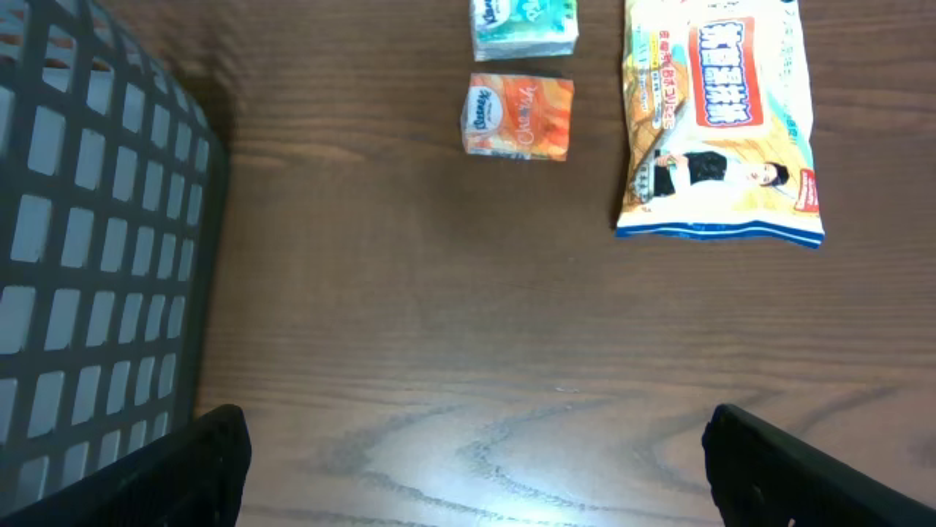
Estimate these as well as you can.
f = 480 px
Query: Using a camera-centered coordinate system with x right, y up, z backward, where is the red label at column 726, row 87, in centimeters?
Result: (17.0, 11.9, -31.5)
